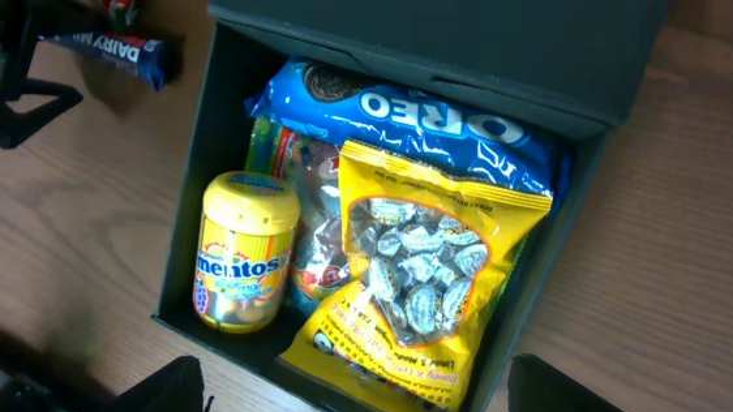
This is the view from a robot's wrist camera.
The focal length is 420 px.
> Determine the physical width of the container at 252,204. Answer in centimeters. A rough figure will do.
5 cm
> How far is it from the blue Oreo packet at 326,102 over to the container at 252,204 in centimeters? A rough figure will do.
7 cm
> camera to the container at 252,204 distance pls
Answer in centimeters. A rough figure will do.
24 cm
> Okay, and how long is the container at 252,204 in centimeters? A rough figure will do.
10 cm
